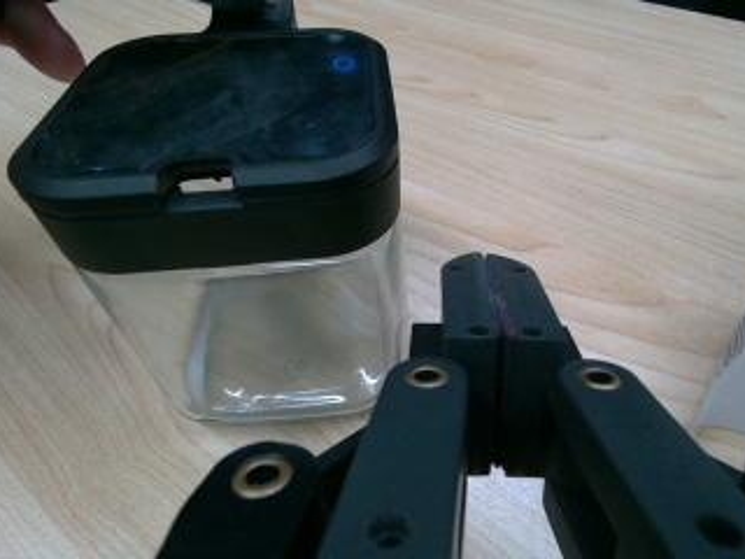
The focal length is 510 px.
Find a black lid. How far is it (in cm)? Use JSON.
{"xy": [261, 110], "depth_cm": 10.5}
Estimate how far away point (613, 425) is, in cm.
6.2
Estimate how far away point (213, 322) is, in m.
0.117
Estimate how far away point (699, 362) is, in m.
0.168
